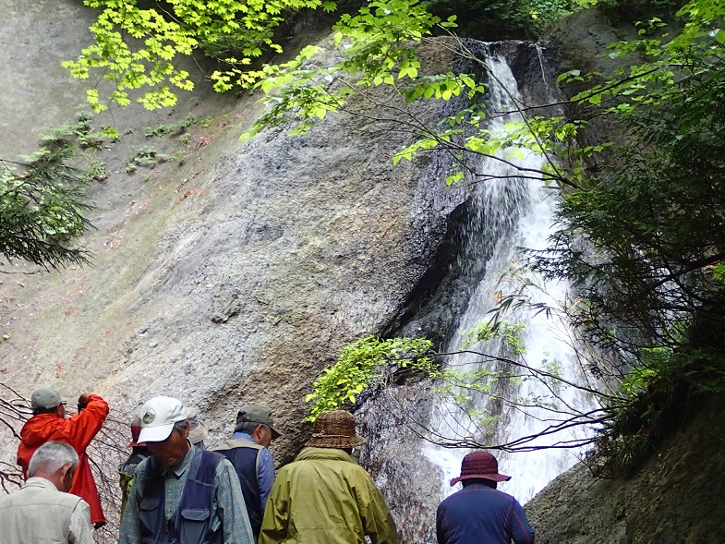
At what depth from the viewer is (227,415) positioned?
11.8 meters

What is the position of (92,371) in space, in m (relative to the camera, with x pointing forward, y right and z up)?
(12.87, -4.45, -1.66)

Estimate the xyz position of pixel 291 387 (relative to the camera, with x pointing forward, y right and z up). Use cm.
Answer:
(1225, -113, -185)

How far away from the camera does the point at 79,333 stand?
13.9 meters

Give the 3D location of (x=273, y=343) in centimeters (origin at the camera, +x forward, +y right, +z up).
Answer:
(1255, -144, -117)

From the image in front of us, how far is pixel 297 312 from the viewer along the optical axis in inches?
508

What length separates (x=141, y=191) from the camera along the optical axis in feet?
56.4

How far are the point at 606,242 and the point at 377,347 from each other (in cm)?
495

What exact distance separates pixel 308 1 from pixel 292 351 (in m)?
6.18

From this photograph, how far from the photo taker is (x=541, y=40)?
1788 cm

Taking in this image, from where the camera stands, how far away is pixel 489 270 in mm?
14466

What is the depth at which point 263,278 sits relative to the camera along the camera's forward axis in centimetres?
1332

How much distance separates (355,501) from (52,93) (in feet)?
57.8

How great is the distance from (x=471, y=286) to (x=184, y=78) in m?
6.86

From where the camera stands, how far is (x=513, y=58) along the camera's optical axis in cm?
1700

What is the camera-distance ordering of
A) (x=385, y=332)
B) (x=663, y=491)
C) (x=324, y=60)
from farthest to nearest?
1. (x=324, y=60)
2. (x=385, y=332)
3. (x=663, y=491)

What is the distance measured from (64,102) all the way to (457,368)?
40.6ft

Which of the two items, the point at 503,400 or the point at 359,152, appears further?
the point at 359,152

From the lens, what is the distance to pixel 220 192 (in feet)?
49.2

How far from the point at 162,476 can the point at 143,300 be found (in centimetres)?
1014

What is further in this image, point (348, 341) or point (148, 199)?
point (148, 199)

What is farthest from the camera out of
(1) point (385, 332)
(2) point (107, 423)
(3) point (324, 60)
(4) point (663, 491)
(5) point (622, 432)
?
(3) point (324, 60)

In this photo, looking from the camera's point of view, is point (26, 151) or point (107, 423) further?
point (26, 151)
